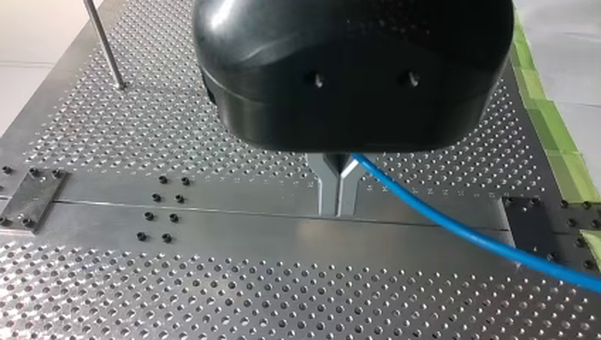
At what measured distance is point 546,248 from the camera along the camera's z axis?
1.689ft

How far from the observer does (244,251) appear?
0.508 meters

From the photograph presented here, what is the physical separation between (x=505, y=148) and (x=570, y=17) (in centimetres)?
46.9

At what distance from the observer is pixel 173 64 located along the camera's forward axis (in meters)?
0.748

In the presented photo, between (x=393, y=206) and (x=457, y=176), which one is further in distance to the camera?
(x=457, y=176)

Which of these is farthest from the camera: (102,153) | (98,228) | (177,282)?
(102,153)

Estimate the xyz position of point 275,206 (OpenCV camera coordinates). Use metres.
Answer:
(-0.038, 0.029, 0.553)

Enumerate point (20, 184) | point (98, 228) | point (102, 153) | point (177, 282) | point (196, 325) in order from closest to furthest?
point (196, 325), point (177, 282), point (98, 228), point (20, 184), point (102, 153)

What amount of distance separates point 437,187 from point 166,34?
569mm

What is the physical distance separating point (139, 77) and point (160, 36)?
12.8 cm

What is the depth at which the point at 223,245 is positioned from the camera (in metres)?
0.512

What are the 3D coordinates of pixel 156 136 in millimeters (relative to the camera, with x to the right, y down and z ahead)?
(-218, -69, 632)

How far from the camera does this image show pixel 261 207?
1.805ft

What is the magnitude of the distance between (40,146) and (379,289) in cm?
50.6

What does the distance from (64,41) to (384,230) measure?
1.698m

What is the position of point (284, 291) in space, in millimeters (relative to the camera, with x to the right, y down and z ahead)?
(-24, 120, 479)

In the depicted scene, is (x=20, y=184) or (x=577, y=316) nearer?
(x=577, y=316)

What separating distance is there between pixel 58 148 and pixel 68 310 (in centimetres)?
26.0

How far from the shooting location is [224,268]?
0.493 m

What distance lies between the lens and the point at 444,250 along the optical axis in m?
0.515

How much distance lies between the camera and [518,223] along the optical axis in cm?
53.8

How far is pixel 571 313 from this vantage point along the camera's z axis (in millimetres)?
466

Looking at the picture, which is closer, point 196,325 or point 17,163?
point 196,325
